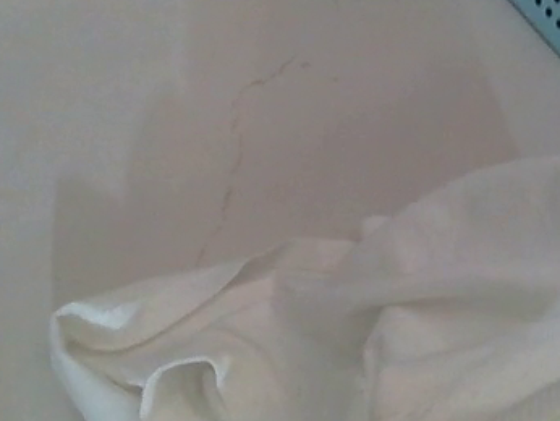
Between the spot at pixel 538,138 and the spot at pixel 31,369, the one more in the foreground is the spot at pixel 31,369.
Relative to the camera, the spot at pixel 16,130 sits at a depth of three hundred eighty millimetres.
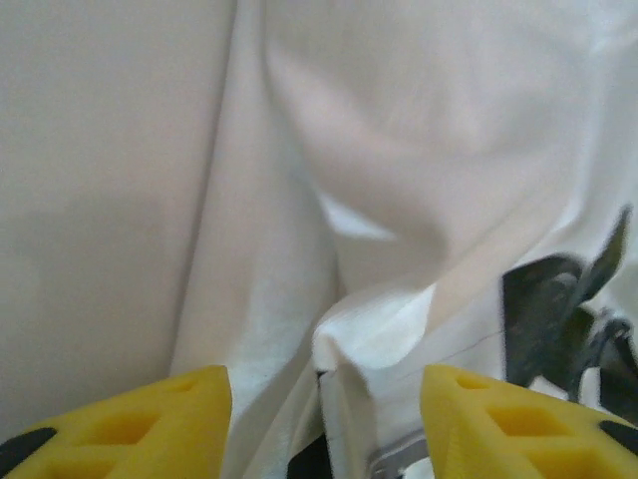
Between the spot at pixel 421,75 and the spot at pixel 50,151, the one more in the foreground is the spot at pixel 50,151.
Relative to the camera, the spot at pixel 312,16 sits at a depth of one hundred twenty-one millimetres.
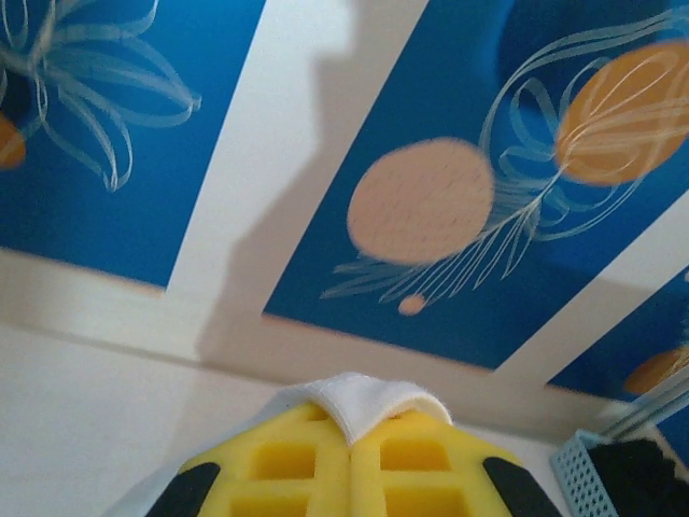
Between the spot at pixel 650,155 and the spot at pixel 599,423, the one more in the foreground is the spot at pixel 650,155.
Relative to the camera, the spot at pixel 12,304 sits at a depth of five hundred millimetres.
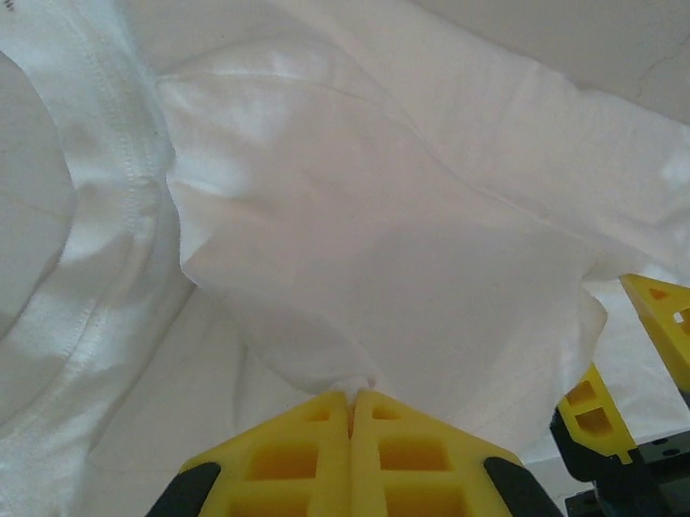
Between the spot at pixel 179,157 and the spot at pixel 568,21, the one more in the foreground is the spot at pixel 179,157.
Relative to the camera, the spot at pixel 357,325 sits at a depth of two hundred seven millimetres.
